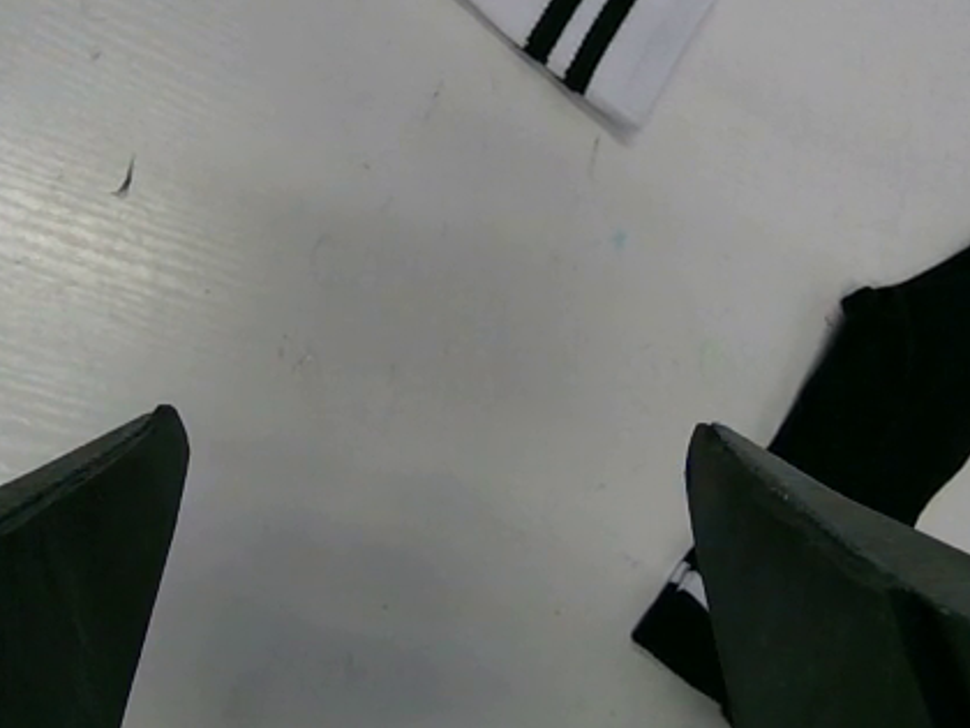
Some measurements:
Input: Express the striped cuff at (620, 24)'s location in a fingertip-centered frame whose axes match the camera (x right, y up, z backward). Units: m.
Output: [0.062, 0.132, -0.186]
Input: From the gripper's fingertips, what is the position of the black fabric ankle sock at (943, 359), in m? Axes: x right, y up, z backward.
Output: [0.209, 0.006, -0.236]
